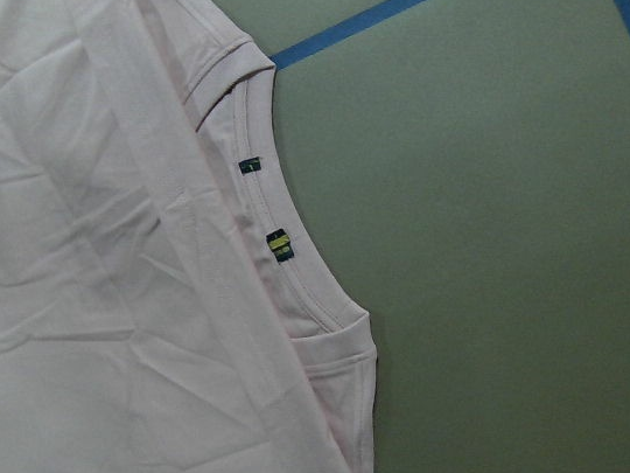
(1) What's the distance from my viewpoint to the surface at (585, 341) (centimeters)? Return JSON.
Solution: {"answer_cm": 28.1}
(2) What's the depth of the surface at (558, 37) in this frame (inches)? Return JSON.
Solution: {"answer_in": 11.4}
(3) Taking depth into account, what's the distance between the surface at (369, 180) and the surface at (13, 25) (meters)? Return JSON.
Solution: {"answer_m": 0.256}
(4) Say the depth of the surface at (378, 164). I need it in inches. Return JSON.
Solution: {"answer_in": 12.0}
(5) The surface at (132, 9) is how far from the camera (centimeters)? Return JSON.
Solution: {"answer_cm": 33.5}
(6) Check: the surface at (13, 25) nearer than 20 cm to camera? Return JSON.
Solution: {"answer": false}
